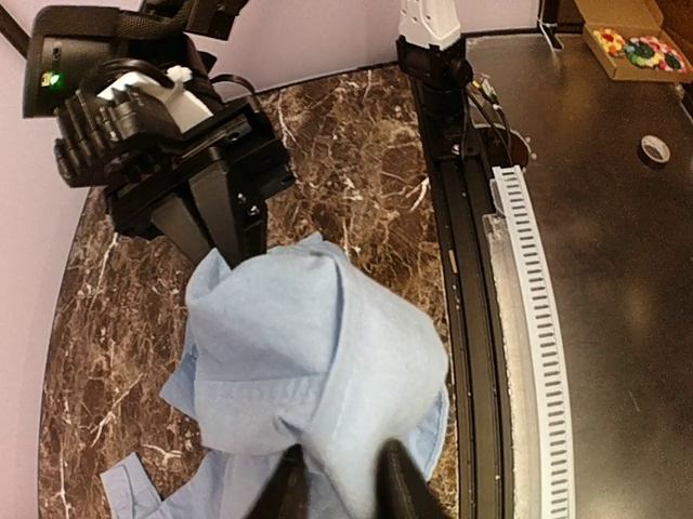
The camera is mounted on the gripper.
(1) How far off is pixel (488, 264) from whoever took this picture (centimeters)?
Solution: 41.0 centimeters.
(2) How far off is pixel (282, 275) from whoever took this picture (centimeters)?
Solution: 11.2 centimeters.
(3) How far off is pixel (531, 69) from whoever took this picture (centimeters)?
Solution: 51.4 centimeters.
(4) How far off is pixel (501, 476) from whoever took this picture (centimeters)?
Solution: 31.6 centimeters.
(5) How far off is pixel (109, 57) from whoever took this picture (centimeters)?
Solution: 15.8 centimeters.
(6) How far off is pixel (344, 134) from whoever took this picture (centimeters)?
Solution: 55.3 centimeters.
